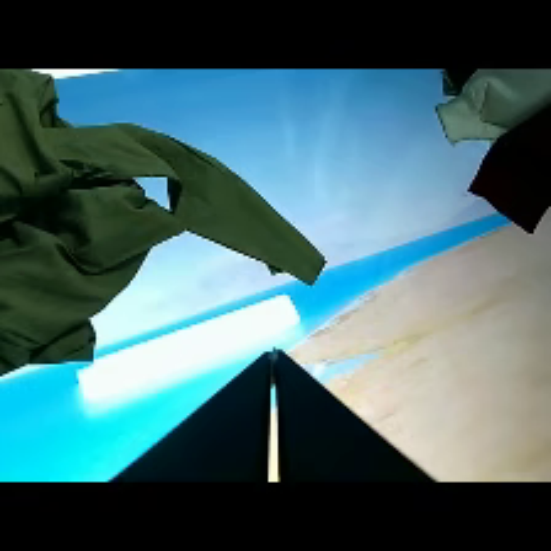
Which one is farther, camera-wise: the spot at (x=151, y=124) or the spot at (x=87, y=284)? the spot at (x=151, y=124)
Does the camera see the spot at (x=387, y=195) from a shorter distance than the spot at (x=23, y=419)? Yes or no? no
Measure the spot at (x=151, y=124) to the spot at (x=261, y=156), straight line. about 15.4 cm
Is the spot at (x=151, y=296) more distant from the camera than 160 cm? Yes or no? no
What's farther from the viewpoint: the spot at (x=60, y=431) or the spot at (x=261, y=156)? the spot at (x=261, y=156)
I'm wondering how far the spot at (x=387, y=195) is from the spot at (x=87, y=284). about 43.8 cm
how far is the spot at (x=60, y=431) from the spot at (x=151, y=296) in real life about 17.4 cm
